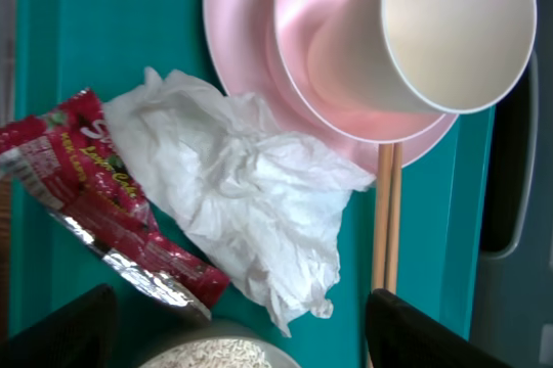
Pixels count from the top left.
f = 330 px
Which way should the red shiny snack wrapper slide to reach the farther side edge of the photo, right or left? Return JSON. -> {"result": "right"}
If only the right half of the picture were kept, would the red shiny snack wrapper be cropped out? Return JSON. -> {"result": "yes"}
